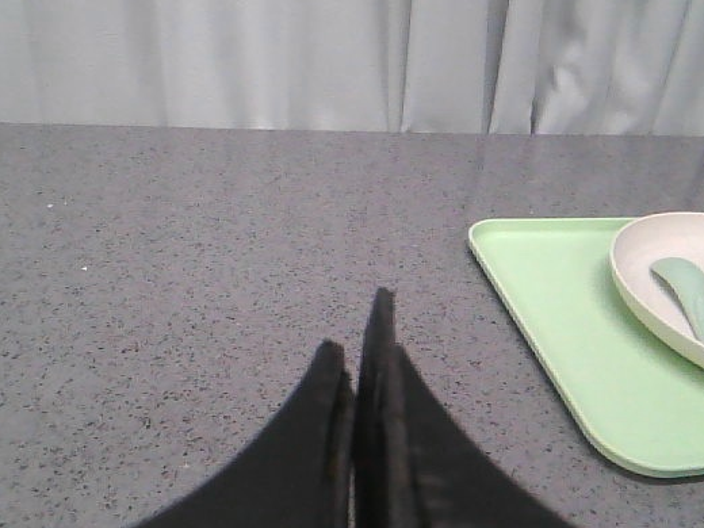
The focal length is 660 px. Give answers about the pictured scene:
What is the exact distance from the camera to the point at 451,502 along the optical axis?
0.071 metres

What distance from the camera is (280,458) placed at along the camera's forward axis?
81mm

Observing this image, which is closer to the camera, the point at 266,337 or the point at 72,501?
the point at 72,501

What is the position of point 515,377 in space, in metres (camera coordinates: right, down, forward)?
(0.100, 0.069, 0.407)

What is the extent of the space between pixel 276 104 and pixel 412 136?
157 millimetres

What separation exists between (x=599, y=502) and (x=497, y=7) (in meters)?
0.541

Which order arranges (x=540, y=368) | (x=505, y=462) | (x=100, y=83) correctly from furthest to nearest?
(x=100, y=83), (x=540, y=368), (x=505, y=462)

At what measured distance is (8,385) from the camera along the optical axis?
14.64 inches

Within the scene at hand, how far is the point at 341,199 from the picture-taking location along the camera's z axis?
1.957ft

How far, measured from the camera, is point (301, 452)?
8.2cm

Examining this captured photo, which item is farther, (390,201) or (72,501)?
(390,201)

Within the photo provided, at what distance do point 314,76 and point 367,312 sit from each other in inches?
13.94

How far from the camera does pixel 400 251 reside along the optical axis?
52.7cm

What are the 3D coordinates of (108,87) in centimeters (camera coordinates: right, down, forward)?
(-24.7, -18.0, 68.0)

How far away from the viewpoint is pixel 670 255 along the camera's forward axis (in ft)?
1.746

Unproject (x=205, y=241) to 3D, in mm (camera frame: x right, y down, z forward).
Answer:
(-113, -17, 516)

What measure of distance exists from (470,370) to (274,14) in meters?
0.439

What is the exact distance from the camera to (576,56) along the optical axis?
75.2 cm

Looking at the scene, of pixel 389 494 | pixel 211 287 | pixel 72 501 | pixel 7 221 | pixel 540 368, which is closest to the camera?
pixel 389 494

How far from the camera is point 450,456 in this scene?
8.2 cm

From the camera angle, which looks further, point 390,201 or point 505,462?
point 390,201

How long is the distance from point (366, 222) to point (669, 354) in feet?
0.826

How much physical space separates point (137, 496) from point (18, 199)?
330mm
